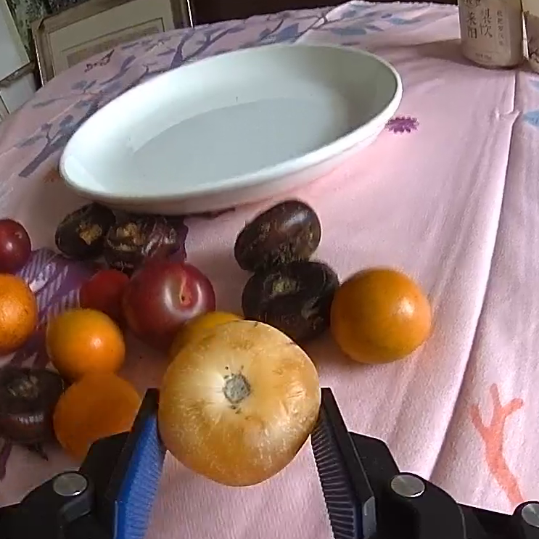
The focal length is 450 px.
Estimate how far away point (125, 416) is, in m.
0.154
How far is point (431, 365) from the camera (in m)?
0.161
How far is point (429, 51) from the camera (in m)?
0.384
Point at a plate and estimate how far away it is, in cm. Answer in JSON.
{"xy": [244, 126], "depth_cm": 33.2}
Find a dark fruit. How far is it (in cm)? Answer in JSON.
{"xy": [288, 296], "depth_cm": 18.3}
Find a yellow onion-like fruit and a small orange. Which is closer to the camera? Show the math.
Yellow onion-like fruit: pixel (239, 391), depth ≈ 10.2 cm
Small orange: pixel (381, 315), depth ≈ 15.3 cm
Depths: 10.2 < 15.3
Answer: yellow onion-like fruit
